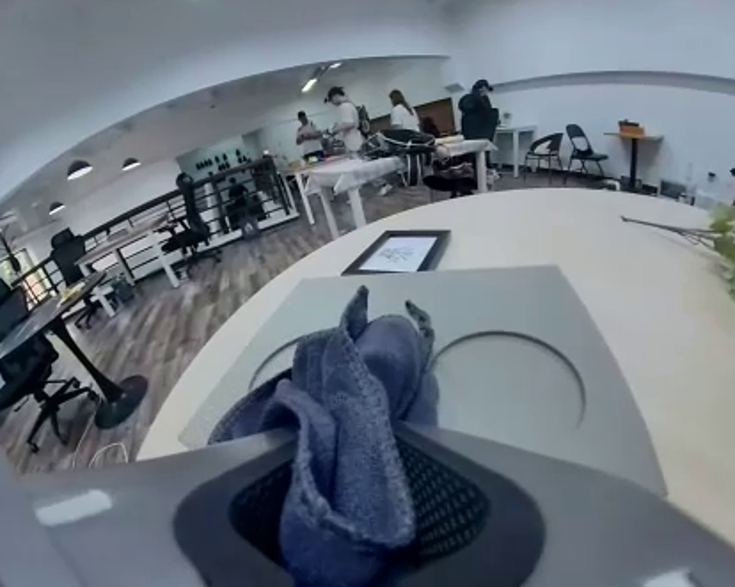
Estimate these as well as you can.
Under 0.1 m from the camera, pixel 597,259? (yes/no)
Answer: No.
Please determine how far apart pixel 268,57 and pixel 604,389 are.
Answer: It comes to 4.40 m.
What's the camera's distance to pixel 604,389?
Answer: It's about 0.11 m away.
Looking at this photo, what's the depth of pixel 228,311?
Answer: It's about 1.92 m away.
Depth check: is pixel 572,252 in front of pixel 142,286 from the camera's point of view? (yes/no)
Answer: Yes.
Is it more than 1 m from the camera to pixel 268,57? (yes/no)
Answer: Yes.
please estimate depth for pixel 196,247
Answer: The camera is 2.91 m from pixel 196,247.
Measure the straight-line distance from pixel 142,286 to pixel 572,252.
Answer: About 4.12 m, straight-line.
